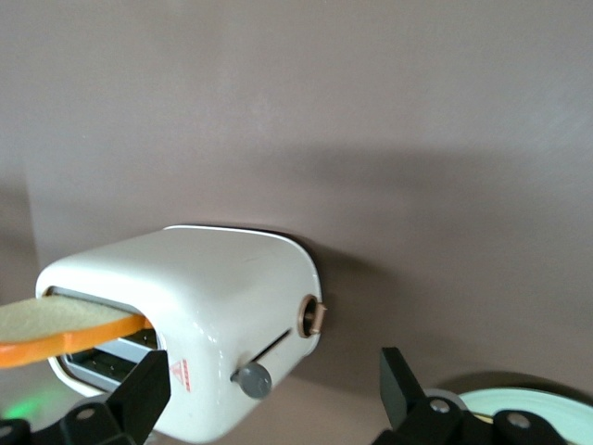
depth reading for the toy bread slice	23.0 centimeters
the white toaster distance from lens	25.1 centimeters
